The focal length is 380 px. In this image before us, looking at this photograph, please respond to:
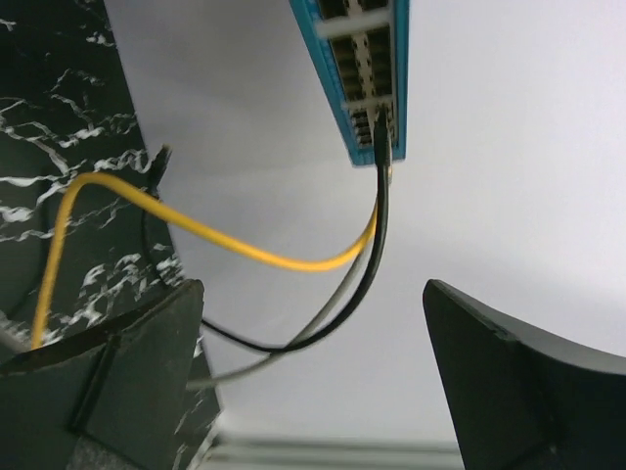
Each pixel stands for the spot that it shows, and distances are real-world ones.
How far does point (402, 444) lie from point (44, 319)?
0.449m

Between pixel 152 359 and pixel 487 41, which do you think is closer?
pixel 152 359

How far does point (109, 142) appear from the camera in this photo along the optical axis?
1.344 ft

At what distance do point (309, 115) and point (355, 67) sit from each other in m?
0.245

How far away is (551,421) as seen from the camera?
0.226ft

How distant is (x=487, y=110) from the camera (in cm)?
38.1

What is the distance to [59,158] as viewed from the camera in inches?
13.78

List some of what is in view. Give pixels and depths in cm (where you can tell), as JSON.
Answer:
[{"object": "black cable", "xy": [364, 284]}, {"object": "orange cable", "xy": [245, 253]}, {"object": "switch port", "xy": [361, 126], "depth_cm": 24.6}, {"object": "plug", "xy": [388, 173]}]

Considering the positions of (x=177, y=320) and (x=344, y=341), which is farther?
(x=344, y=341)

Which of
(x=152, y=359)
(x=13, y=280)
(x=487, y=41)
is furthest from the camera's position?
(x=487, y=41)

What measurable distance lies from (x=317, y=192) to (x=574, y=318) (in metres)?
0.321

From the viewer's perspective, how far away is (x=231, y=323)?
20.66 inches

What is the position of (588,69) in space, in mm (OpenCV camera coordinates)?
(261, -164, 365)

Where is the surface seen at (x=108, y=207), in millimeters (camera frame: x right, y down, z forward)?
(-220, -34, 401)

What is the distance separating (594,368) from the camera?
64mm

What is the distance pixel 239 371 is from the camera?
52.6cm

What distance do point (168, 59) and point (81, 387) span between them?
1.479 ft

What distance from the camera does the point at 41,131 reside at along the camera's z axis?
1.100 feet
